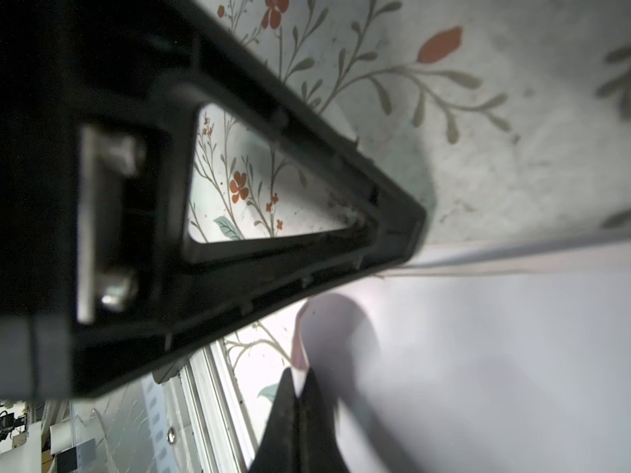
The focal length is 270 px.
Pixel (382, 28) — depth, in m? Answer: 0.083 metres
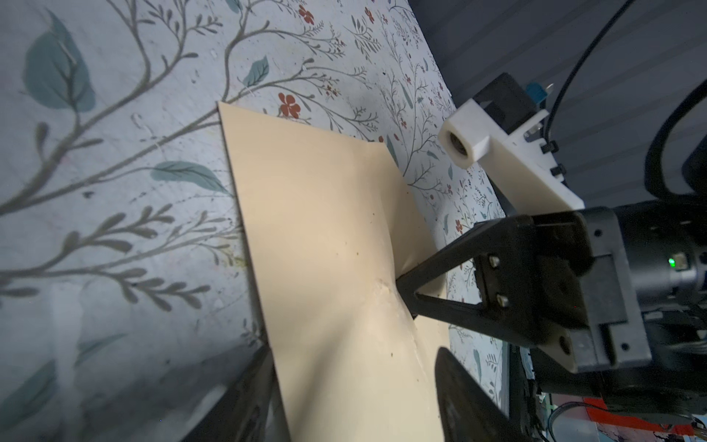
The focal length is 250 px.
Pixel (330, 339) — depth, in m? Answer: 0.119 metres
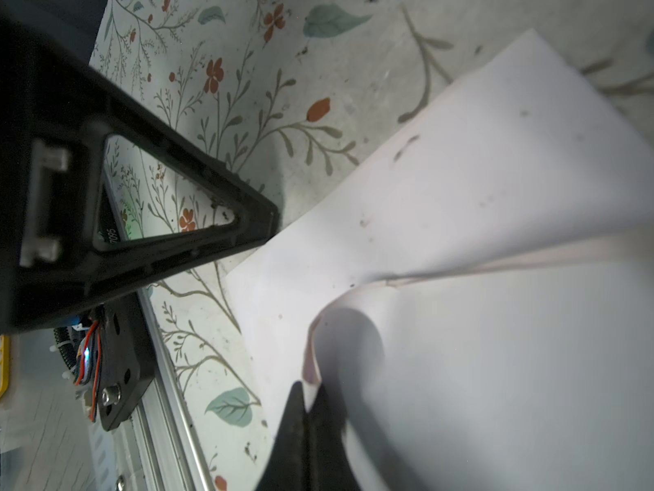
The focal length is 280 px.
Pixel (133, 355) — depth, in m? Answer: 0.158 metres
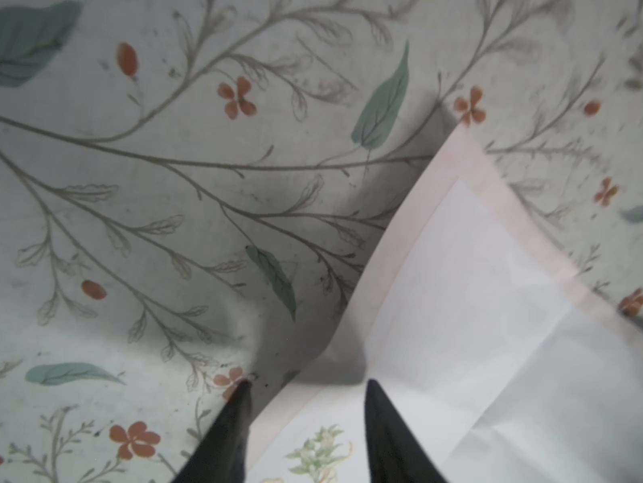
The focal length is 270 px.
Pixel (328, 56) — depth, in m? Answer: 0.092 metres
